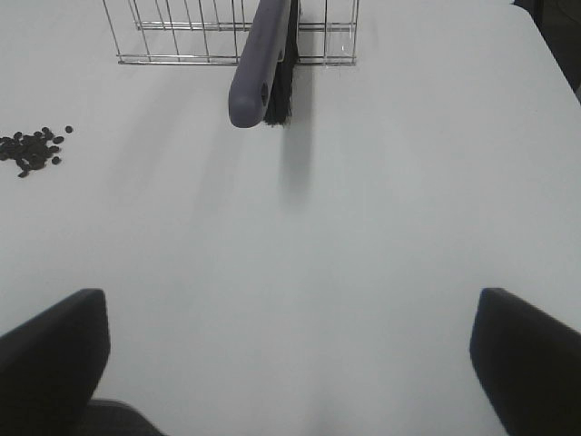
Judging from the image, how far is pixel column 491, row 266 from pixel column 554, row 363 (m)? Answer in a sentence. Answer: A straight line from pixel column 491, row 266 to pixel column 554, row 363 would be 0.320 meters long.
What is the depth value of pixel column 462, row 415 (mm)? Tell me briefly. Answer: Pixel column 462, row 415 is at a depth of 314 millimeters.
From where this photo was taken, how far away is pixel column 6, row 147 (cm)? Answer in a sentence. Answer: Pixel column 6, row 147 appears at a camera distance of 47.2 centimeters.
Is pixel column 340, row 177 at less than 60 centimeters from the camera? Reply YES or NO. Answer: YES.
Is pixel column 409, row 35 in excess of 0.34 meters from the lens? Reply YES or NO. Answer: YES.
